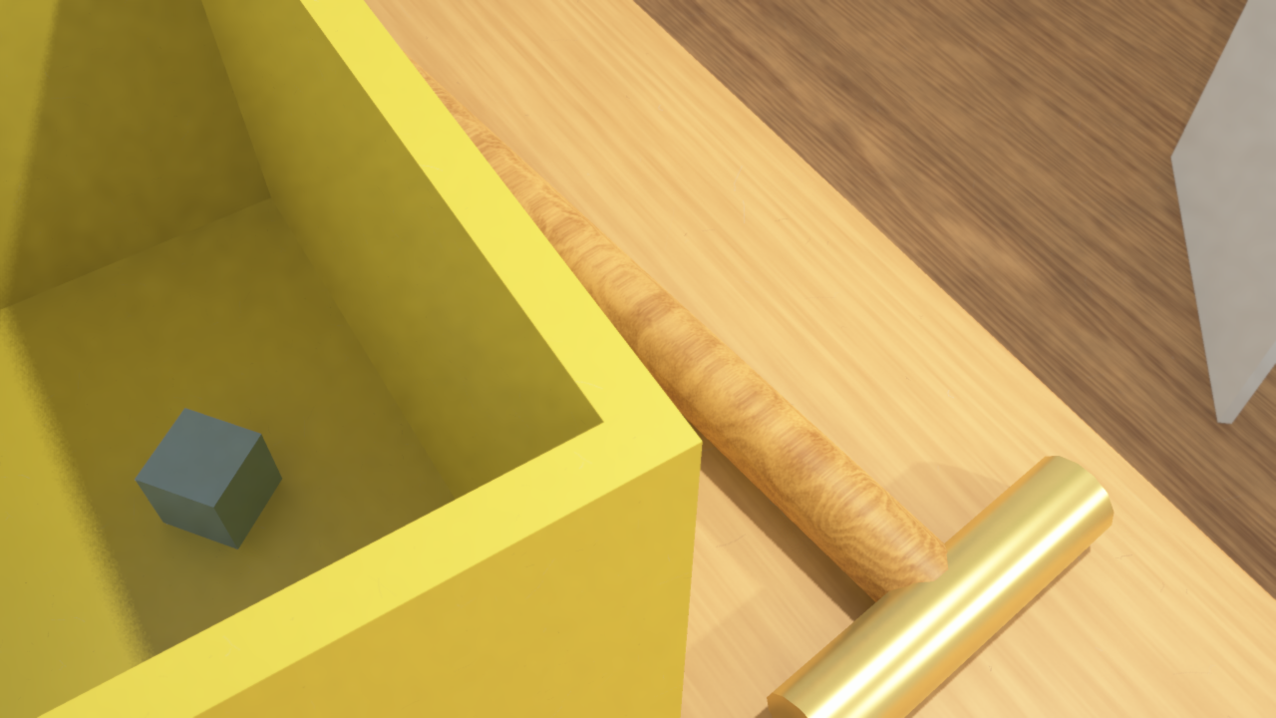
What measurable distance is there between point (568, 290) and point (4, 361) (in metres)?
0.277

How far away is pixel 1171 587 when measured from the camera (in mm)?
353

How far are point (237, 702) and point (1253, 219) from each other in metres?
1.294

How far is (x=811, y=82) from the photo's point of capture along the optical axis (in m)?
1.595

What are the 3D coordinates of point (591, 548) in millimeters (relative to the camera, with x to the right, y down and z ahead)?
(-7, 29, 188)

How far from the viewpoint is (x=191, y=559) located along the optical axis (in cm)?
35.5

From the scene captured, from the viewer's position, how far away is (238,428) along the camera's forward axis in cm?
35.1

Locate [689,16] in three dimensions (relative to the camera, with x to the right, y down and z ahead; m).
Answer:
(0.070, -0.468, 1.672)

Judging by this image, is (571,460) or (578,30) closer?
(571,460)

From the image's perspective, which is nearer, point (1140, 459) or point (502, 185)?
point (502, 185)

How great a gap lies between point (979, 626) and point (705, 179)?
0.196 meters

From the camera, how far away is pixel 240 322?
40.5 cm

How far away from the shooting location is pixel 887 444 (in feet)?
1.250

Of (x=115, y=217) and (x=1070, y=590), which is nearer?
(x=1070, y=590)

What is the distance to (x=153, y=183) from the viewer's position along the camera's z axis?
40.6 cm

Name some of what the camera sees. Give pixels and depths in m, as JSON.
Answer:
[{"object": "cube", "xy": [209, 478], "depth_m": 0.342}]

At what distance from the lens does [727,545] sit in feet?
1.183

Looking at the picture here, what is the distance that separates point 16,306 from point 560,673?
282 millimetres
